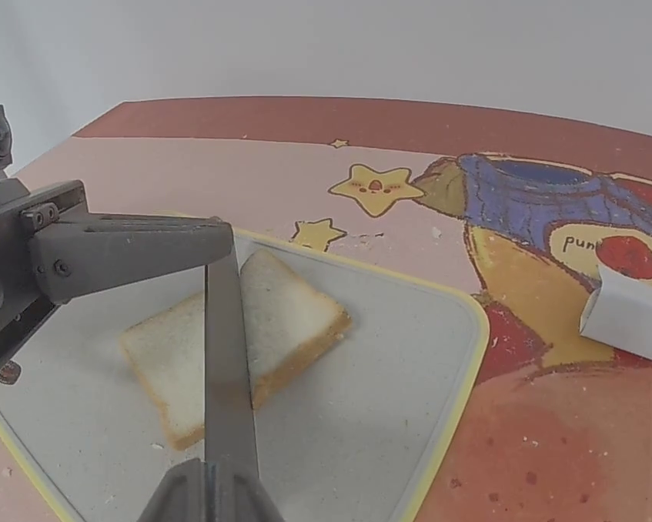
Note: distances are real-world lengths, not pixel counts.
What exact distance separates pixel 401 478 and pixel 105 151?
47.3 cm

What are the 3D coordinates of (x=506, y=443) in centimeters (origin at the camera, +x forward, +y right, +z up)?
(15.3, 7.6, -7.2)

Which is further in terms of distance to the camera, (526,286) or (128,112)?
(128,112)

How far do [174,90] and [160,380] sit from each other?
19.47 inches

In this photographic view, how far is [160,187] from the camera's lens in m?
0.337

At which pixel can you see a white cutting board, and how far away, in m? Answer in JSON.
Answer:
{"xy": [386, 396], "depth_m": 0.171}

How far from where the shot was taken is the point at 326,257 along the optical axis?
9.44 inches

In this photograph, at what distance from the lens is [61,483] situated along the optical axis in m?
0.140

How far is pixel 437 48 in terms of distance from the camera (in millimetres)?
359

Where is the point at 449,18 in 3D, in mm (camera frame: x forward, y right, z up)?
(336, 123, 217)

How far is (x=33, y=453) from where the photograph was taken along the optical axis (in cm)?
15.0

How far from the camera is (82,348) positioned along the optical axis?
0.654 ft

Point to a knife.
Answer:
(224, 368)

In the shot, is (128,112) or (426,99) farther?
(128,112)

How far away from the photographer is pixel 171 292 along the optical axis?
0.229 meters

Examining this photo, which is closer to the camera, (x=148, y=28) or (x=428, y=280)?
(x=428, y=280)

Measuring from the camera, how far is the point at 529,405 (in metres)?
0.164

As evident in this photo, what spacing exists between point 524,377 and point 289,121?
1.071ft

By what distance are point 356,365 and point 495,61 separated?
0.315 metres
